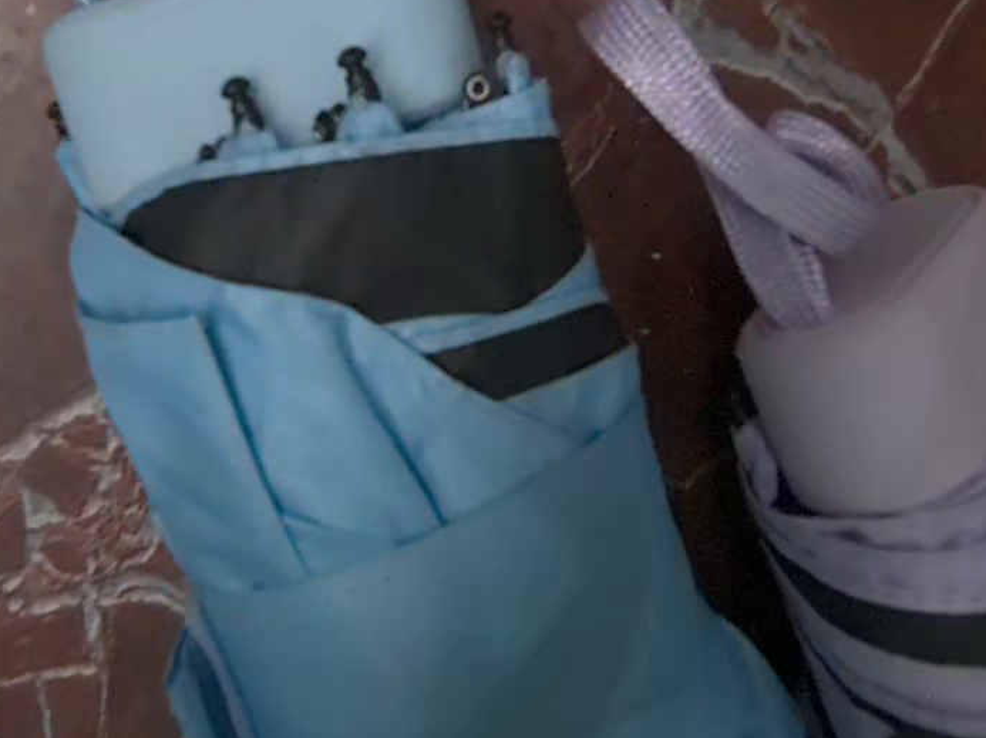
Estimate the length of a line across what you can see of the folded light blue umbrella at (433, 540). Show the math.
True size ≈ 6.5 cm
Endpoints: (178, 640), (655, 454)
Apparent size = √((655 − 178)² + (640 − 454)²) = 512 px
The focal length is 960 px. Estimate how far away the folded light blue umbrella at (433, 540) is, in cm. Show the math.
Distance from the camera = focal length × true size / apparent size = 960 × 6.5 / 512 = 12.2 cm
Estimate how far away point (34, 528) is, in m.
0.152
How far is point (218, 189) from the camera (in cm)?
11.1
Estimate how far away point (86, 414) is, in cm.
15.0
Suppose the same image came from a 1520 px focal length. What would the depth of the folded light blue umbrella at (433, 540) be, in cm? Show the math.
Distance from the camera = focal length × true size / apparent size = 1520 × 6.5 / 512 = 19.3 cm
